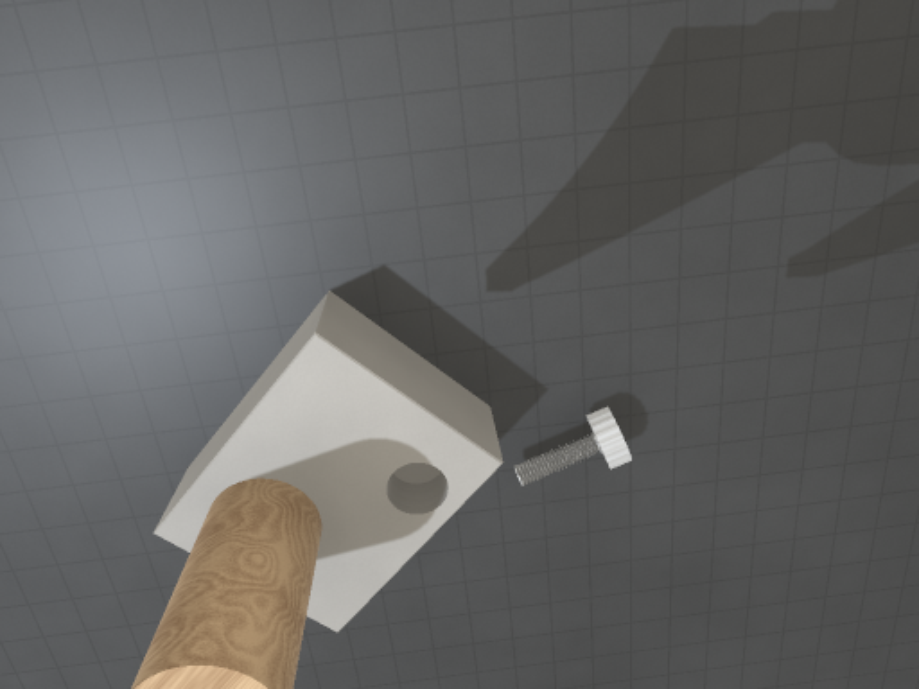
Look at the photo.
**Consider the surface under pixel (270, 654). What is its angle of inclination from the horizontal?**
90°

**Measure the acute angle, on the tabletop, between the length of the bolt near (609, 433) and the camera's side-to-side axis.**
25°

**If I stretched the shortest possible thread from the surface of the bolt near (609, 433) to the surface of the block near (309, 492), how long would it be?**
17 millimeters

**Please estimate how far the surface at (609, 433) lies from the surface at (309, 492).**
95 millimeters

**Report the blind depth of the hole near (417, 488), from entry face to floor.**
16 millimeters

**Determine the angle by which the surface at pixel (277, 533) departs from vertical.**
0°

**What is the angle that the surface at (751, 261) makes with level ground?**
0°

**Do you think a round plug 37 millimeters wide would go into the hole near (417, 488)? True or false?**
false

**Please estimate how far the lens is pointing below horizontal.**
67°

